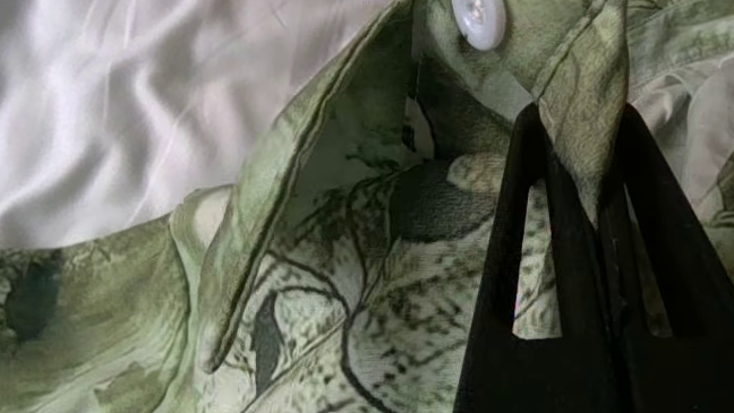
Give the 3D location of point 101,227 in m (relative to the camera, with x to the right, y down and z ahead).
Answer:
(-0.097, 0.007, 0.302)

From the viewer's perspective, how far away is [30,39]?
325 millimetres

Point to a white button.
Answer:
(476, 8)

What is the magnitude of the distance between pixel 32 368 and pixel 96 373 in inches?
0.79

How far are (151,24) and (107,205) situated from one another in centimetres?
8.0

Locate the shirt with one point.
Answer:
[126,323]

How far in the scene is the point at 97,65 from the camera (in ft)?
1.056

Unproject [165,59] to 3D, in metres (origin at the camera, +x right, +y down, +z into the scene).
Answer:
(-0.081, -0.062, 0.324)

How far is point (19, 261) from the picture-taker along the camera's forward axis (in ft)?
0.919

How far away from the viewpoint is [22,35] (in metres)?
0.325

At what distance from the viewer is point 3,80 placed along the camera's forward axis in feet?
1.045

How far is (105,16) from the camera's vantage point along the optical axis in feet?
1.079

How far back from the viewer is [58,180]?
30.6 centimetres

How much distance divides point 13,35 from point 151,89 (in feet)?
0.193

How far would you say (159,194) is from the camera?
307 mm
